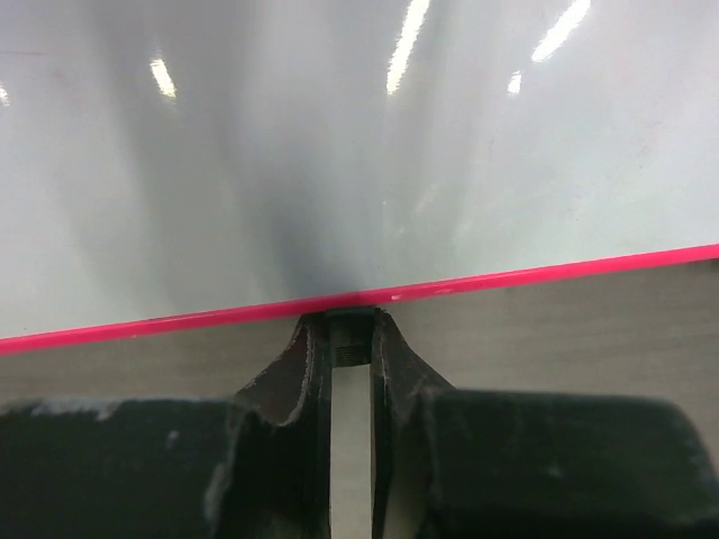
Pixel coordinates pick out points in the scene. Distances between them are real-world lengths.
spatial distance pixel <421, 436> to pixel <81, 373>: 14.7 cm.
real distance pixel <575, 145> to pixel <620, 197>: 2.2 cm.
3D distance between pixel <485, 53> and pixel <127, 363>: 15.0 cm.
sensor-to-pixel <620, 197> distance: 14.0 cm.
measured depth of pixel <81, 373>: 14.7 cm.
